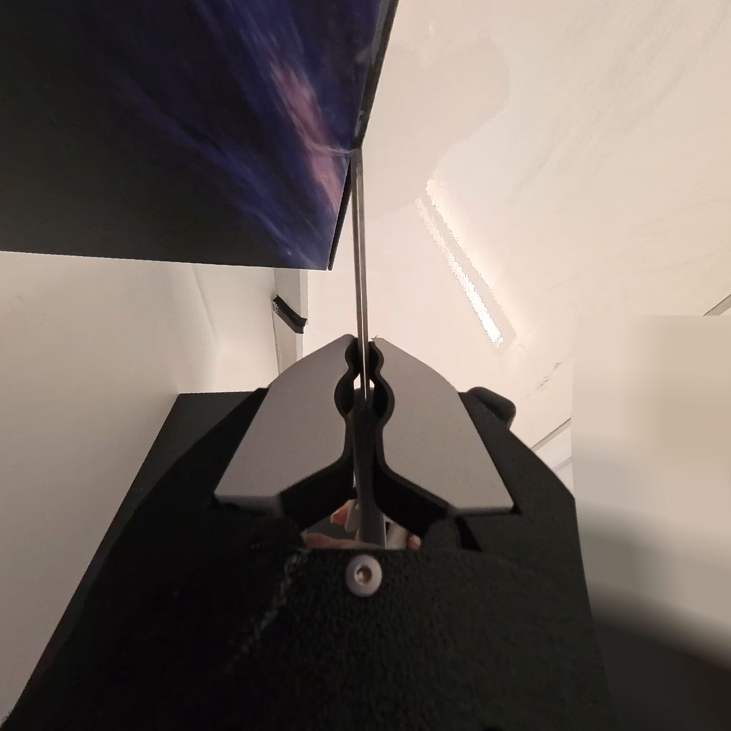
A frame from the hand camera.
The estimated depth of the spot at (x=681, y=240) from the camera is 26.2 in.
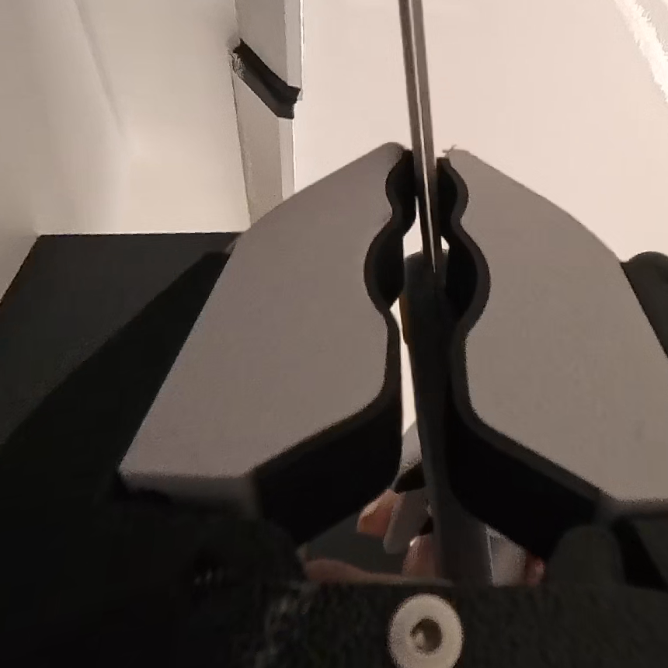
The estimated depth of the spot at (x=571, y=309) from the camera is 3.3 in.
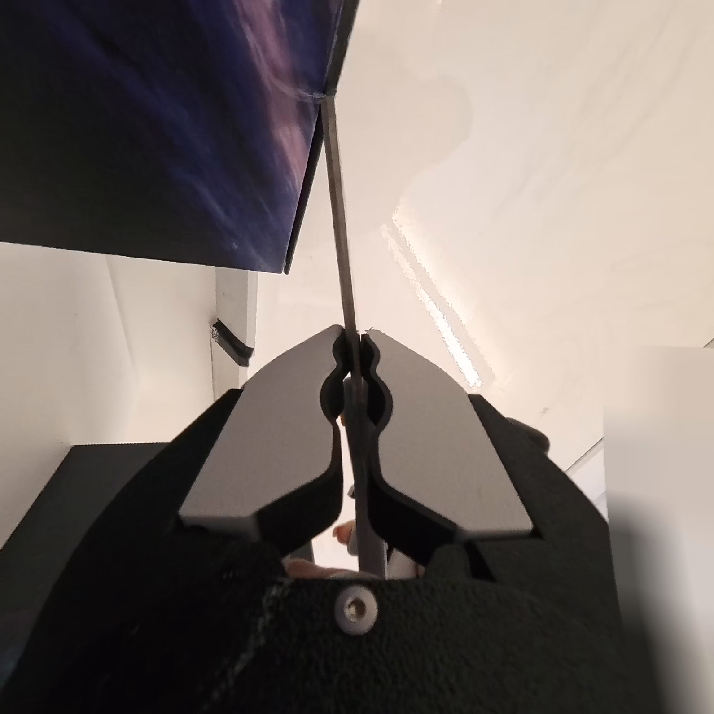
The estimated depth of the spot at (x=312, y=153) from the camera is 4.2 in.
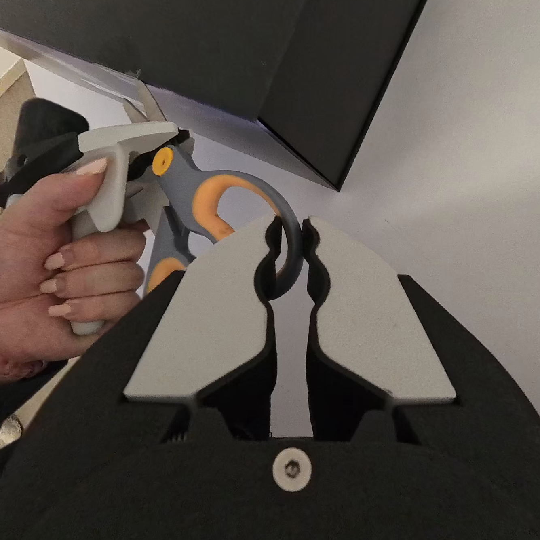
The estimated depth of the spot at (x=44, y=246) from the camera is 8.4 in.
